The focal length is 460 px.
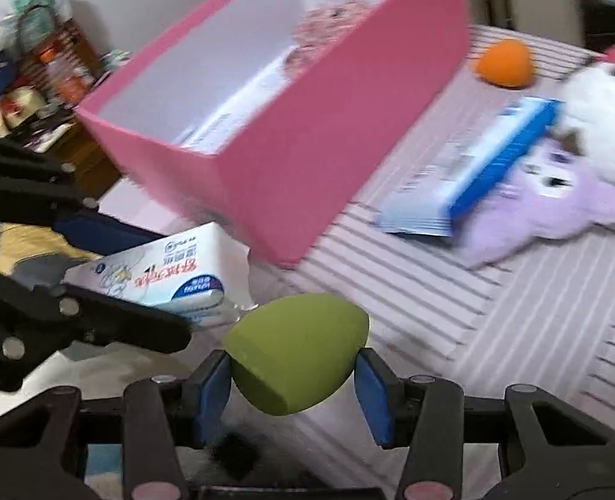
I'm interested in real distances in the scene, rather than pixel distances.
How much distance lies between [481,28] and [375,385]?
431 mm

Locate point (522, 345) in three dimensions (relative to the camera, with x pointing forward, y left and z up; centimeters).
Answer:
(22.6, -11.6, -5.1)

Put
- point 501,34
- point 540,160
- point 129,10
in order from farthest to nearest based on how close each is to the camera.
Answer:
point 129,10, point 501,34, point 540,160

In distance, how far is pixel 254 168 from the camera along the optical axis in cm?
25.1

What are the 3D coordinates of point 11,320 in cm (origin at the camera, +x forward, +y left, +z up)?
(12.9, 9.7, -2.3)

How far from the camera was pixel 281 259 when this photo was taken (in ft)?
0.989

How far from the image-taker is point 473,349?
23.6 cm

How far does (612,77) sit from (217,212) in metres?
0.264

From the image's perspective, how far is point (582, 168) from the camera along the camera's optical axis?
237mm

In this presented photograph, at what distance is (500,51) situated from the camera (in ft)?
1.077

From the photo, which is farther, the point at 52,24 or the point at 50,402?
the point at 52,24

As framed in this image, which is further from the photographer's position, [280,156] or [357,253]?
[357,253]

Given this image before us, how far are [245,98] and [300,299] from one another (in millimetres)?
355

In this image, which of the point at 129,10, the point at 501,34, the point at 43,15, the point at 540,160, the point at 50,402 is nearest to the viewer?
the point at 50,402

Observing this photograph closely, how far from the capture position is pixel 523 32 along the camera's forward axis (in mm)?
992

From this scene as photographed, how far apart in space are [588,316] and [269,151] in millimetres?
202

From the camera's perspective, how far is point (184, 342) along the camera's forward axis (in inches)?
6.66

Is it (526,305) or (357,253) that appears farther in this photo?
(357,253)

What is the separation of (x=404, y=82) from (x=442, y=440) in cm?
30.3

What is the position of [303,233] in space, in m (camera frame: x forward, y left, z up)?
(0.305, 0.003, 0.011)

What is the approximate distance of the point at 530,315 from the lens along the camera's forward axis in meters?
0.234

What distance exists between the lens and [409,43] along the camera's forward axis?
0.313 meters

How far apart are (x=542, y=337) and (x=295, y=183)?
17.0 centimetres
